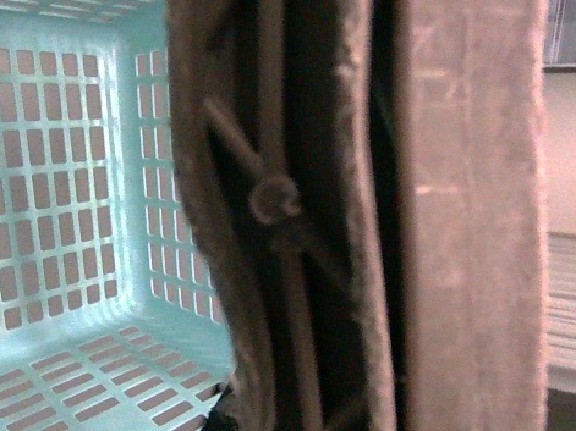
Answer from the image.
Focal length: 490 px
(1) What's the depth of the surface at (151, 198) in this frame? Report lengths in inches.
Solution: 13.2 in.
(2) please estimate depth for the surface at (93, 349)
Report lengths in inches.
Solution: 12.4 in.
(3) Kindly provide the distance between the surface at (97, 343) and the surface at (151, 198). Report lengths in inches.
Solution: 4.1 in.
